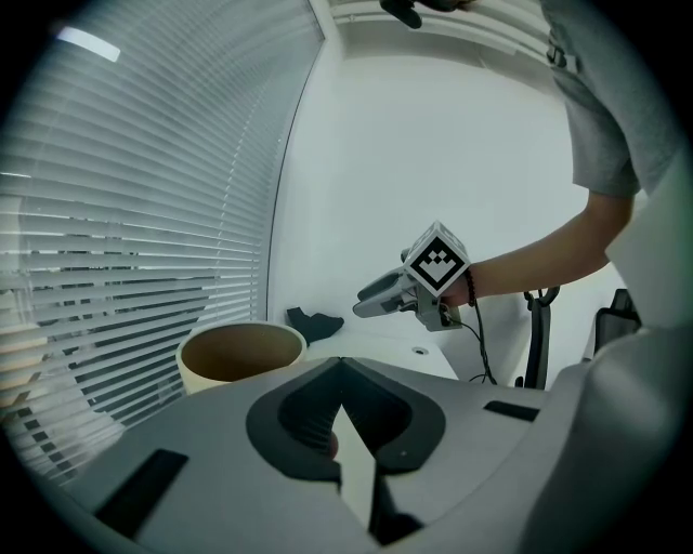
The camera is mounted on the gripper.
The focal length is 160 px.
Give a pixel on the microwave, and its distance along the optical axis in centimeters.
Not in view

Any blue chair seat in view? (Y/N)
N

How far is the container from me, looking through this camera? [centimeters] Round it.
26

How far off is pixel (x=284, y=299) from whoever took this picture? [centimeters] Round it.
69

